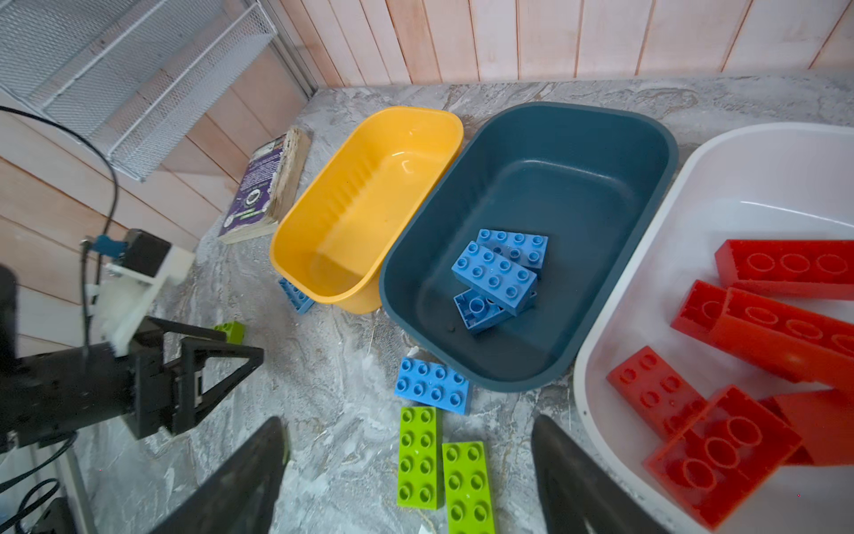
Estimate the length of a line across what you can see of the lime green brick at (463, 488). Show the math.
Real span ≈ 3.0 cm
Opposite edges: (445, 491), (488, 486)
Span in pixels = sqrt((488 - 445)^2 + (491 - 486)^2) = 43 px
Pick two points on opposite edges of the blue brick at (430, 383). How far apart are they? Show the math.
Real span ≈ 6.3 cm
Opposite edges: (398, 374), (468, 394)
Span in pixels = sqrt((468 - 398)^2 + (394 - 374)^2) = 73 px
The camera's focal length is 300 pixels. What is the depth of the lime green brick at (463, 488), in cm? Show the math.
Depth = focal length * real span / span in pixels = 300 * 3.0 / 43 = 20.9 cm
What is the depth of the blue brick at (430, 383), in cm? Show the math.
Depth = focal length * real span / span in pixels = 300 * 6.3 / 73 = 25.9 cm
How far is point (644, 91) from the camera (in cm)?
33.0
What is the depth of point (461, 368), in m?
0.203
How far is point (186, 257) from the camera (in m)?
0.264
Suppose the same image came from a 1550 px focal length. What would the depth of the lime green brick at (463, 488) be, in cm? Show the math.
Depth = focal length * real span / span in pixels = 1550 * 3.0 / 43 = 108.1 cm
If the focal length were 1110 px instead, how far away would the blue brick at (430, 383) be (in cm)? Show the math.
Depth = focal length * real span / span in pixels = 1110 * 6.3 / 73 = 95.8 cm
